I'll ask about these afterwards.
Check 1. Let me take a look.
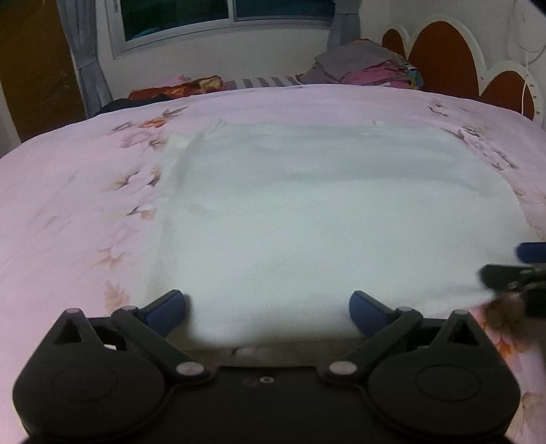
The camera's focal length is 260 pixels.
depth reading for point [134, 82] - 1.471 meters
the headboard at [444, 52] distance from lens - 0.969 meters
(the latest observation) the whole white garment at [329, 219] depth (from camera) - 0.194 meters
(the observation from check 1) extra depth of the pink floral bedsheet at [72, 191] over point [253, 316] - 0.101 meters
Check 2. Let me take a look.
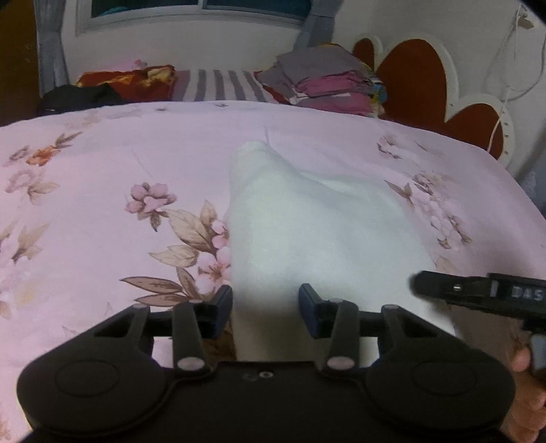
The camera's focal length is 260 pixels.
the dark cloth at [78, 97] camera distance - 0.680 meters
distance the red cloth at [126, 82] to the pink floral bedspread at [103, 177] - 1.037 meters
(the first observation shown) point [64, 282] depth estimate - 0.150 meters
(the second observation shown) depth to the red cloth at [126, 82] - 0.894 meters
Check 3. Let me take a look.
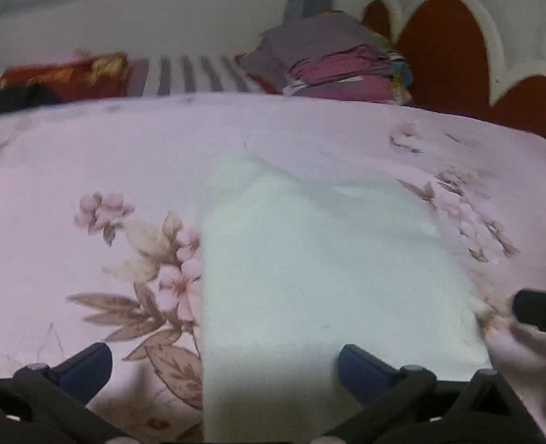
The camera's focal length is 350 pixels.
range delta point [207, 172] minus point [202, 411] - 0.159 meters
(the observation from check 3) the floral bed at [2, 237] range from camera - 0.214 meters
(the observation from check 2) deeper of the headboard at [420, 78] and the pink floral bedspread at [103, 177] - the headboard
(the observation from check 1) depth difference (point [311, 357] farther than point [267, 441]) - 0.086 meters
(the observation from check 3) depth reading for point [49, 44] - 1.333 meters
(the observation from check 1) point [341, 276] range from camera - 0.157 meters
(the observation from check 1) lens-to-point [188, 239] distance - 0.181 meters
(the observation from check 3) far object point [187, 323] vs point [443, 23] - point [443, 23]
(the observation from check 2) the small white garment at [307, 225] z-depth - 0.188 meters
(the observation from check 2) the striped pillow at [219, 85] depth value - 1.211 meters
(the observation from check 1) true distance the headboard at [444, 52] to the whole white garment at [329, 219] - 1.535 meters
